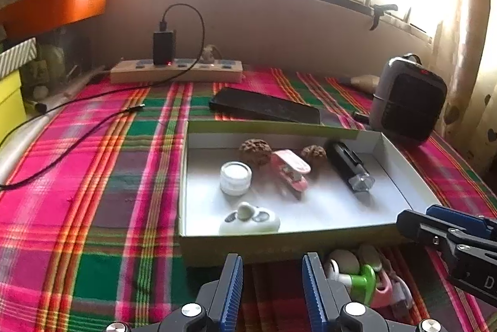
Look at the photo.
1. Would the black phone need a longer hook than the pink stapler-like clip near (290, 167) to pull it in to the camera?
yes
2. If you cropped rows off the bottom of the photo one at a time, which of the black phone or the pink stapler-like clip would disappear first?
the pink stapler-like clip
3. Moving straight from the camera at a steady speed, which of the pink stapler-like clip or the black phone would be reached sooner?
the pink stapler-like clip
